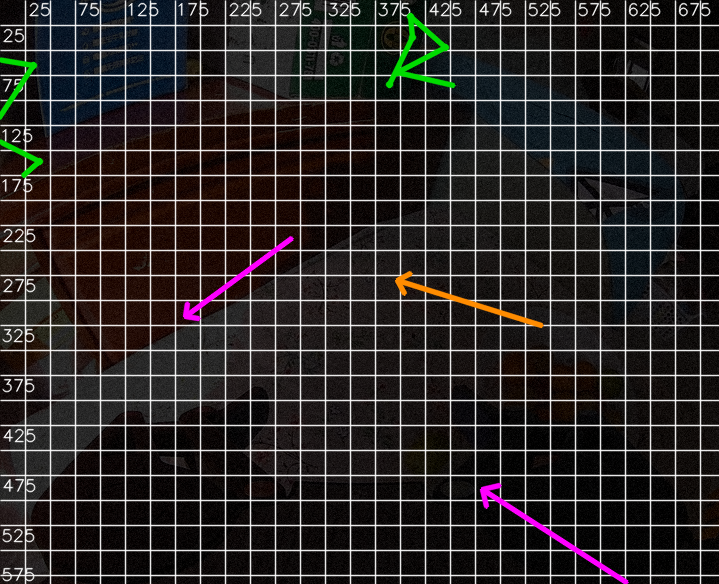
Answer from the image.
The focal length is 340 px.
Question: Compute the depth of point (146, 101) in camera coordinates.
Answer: 19.3 cm

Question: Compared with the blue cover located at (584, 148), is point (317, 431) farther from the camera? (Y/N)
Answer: N

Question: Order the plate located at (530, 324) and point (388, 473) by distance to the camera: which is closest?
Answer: point (388, 473)

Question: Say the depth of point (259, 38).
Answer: 19.5 cm

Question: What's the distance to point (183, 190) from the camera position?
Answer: 19.5 cm

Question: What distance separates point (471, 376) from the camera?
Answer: 27.8 cm

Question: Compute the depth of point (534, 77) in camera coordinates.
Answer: 75.6 cm

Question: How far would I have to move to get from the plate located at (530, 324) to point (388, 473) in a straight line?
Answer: 21.1 cm

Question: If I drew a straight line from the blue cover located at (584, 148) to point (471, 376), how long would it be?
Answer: 28.3 cm

